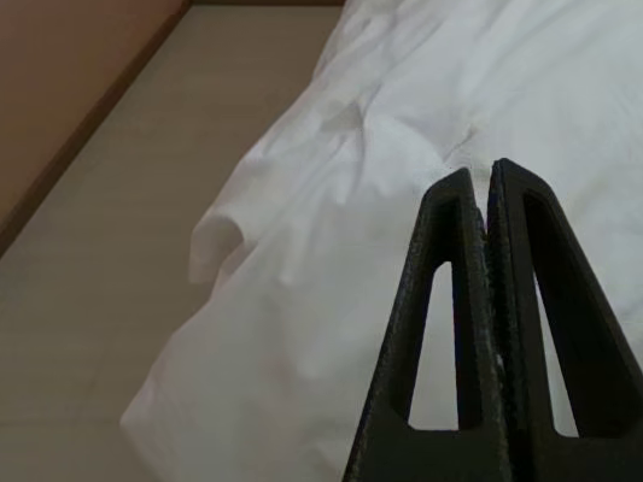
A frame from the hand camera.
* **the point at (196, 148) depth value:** 176.9 cm
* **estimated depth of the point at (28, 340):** 125.2 cm
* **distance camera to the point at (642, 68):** 53.6 cm
